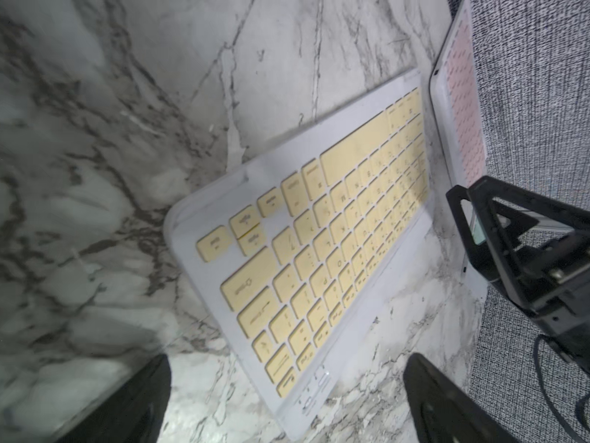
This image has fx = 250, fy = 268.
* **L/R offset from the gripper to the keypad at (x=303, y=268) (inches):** 0.5 right
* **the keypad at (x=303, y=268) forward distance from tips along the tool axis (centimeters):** 5.4
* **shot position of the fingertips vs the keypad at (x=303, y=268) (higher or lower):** lower
